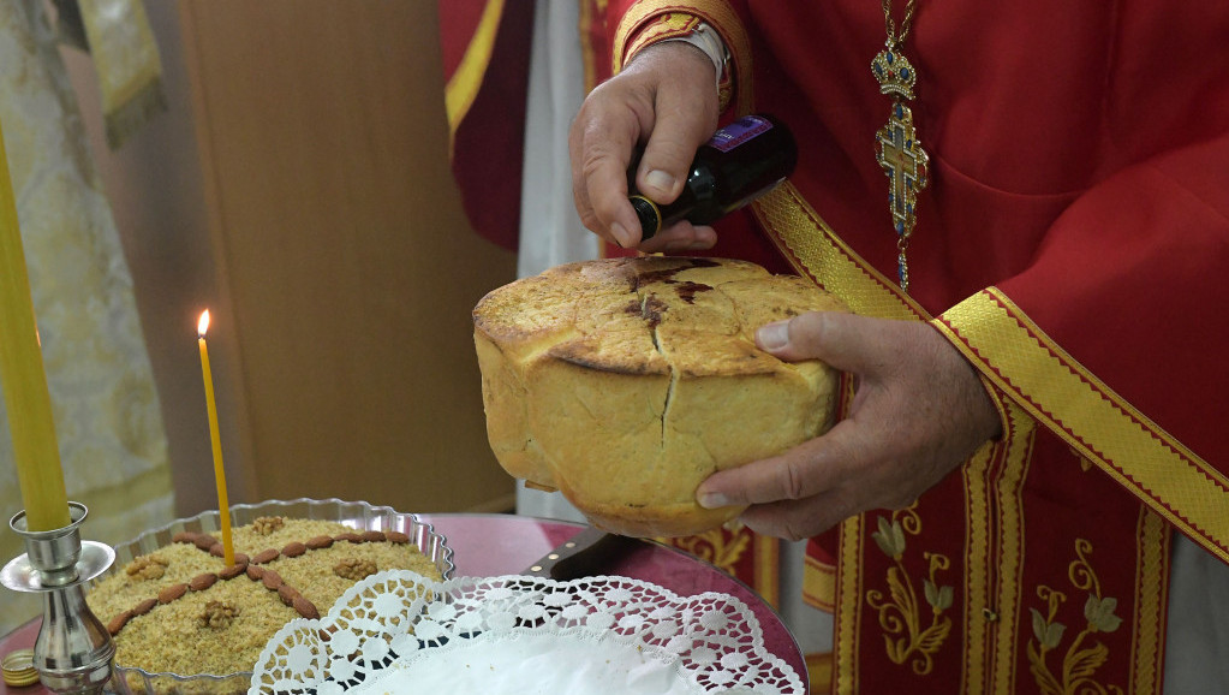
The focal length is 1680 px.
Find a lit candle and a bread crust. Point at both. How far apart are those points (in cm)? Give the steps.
Lit candle: at (216, 441), depth: about 106.3 cm
Bread crust: at (646, 382), depth: about 92.9 cm
Difference across the image: about 27.2 cm
Depth difference = 106.3 - 92.9 = 13.4 cm
Total distance = sqrt(difference across the image^2 + depth difference^2) = sqrt(27.2^2 + 13.4^2) = 30.3 cm
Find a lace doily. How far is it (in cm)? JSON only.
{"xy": [524, 639], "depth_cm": 100.6}
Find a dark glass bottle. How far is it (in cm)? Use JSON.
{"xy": [726, 173], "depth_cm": 109.2}
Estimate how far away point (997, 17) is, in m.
1.08
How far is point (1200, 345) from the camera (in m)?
0.99
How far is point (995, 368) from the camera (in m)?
1.00
